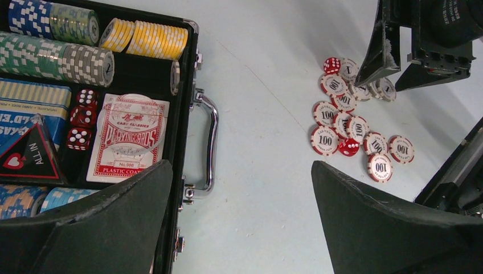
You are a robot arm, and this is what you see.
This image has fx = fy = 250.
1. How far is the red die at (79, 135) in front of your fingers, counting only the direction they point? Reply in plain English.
Along where the gripper points, the separation between its tips and the red die at (79, 135) is 0.068 m.
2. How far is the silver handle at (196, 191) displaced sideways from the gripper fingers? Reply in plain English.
With respect to the gripper tips, the lateral displacement of the silver handle at (196, 191) is 0.046 m to the left.
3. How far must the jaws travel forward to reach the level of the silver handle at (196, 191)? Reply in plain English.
Along where the gripper points, the separation between its tips and the silver handle at (196, 191) is 0.038 m.
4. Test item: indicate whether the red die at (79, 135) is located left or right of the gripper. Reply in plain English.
In the photo, the red die at (79, 135) is found to the left of the gripper.
